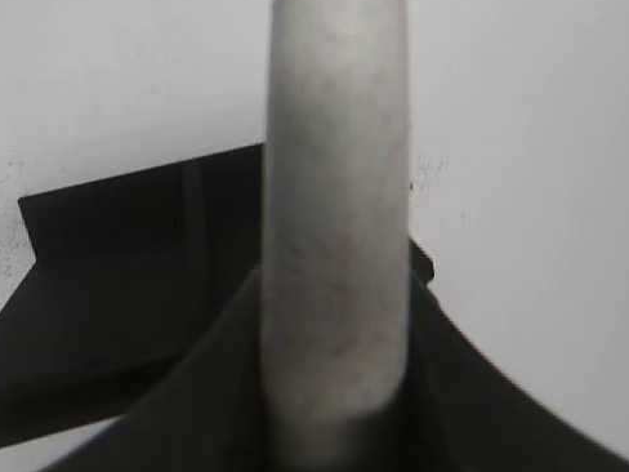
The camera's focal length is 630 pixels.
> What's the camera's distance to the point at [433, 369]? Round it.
8 cm
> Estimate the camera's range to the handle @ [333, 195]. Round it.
8 cm
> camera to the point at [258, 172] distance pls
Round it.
31 cm
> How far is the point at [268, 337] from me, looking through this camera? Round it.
9 cm
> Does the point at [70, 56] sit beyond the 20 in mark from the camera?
no
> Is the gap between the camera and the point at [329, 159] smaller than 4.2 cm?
no
